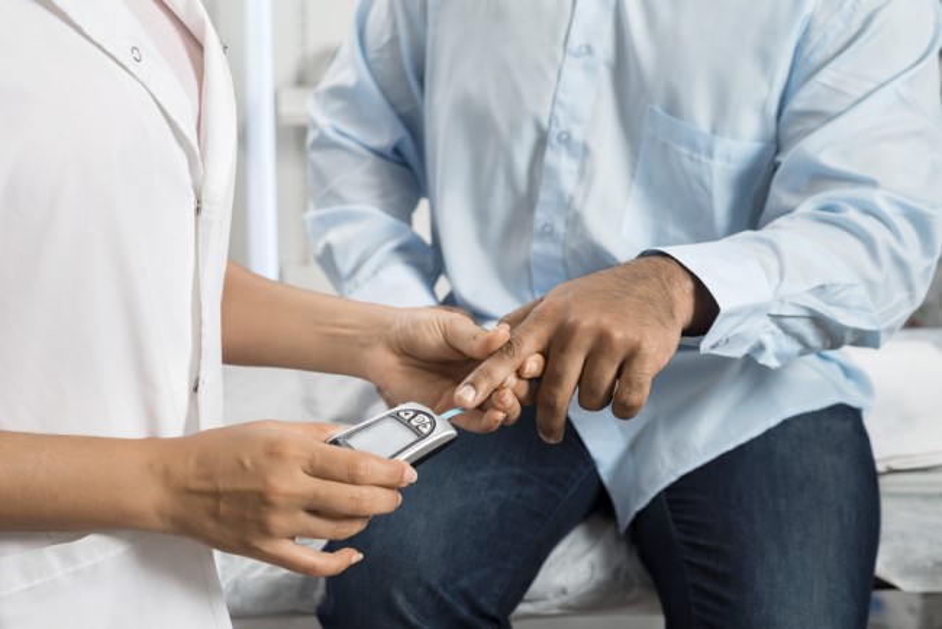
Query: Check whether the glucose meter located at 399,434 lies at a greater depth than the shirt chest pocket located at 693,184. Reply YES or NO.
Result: NO
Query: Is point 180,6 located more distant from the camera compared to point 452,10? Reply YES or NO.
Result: NO
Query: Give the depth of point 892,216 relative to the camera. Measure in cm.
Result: 134 centimeters
